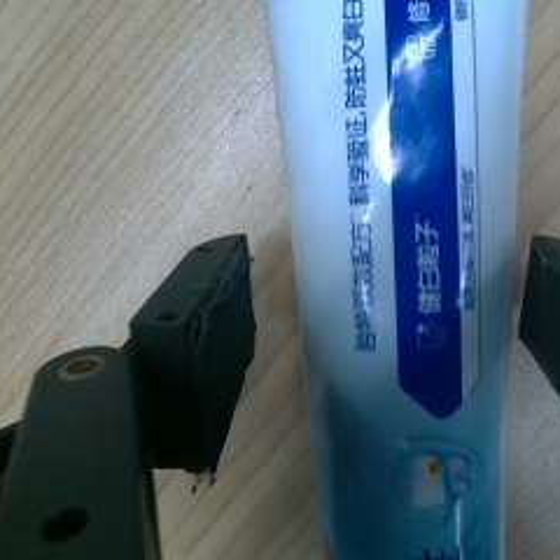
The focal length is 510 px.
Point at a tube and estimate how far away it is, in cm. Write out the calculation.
Location: (400, 71)
Endpoints: (297, 280), (512, 280)
Size in the image = 512 - 297 = 215 px
Actual size ≈ 3.5 cm
Distance = focal length × actual size / size in the image = 510 × 3.5 / 215 = 8.3 cm
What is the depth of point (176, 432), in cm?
7.4
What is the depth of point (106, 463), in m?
0.054
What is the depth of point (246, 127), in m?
0.110
